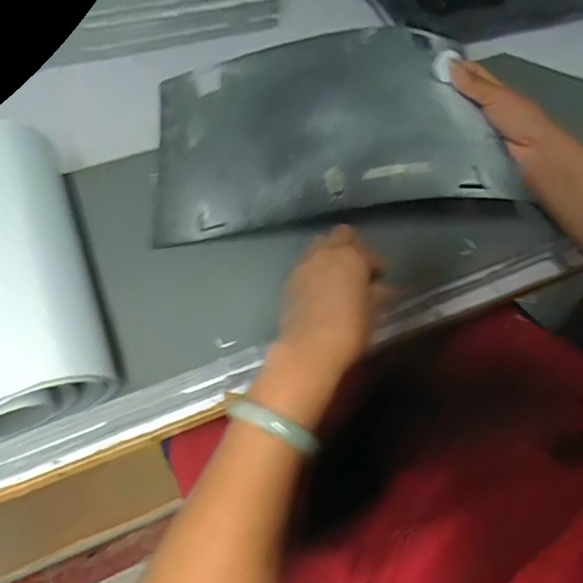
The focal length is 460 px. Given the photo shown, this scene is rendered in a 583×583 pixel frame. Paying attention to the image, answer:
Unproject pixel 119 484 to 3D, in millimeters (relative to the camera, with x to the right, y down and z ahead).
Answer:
(-355, 398, 952)

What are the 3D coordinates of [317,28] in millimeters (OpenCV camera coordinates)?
(46, -464, 812)

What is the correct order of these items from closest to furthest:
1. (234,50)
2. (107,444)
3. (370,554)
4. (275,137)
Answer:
(370,554) < (107,444) < (275,137) < (234,50)

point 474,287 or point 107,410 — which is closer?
point 107,410

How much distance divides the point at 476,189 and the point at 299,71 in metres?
0.210

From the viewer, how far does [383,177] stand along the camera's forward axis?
15.47 inches

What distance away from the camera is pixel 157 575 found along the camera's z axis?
241mm

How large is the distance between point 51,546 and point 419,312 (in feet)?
2.902

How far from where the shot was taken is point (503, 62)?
59.5 centimetres

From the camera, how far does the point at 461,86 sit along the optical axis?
45.6 cm

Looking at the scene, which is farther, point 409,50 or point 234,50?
point 234,50

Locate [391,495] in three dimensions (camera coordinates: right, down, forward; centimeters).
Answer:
(8.5, 17.3, 39.0)

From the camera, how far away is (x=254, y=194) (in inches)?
16.76

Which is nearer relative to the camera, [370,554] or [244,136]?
[370,554]

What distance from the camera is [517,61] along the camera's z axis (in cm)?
57.9

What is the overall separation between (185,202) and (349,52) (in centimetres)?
21.5

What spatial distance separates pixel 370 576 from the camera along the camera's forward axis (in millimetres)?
354

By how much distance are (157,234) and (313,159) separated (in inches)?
6.37

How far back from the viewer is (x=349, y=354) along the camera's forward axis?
317 millimetres

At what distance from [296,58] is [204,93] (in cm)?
10.4

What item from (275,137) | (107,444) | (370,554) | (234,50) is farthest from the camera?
(234,50)

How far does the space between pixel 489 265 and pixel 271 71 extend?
29.7 cm

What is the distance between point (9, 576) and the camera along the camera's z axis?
89.1 cm
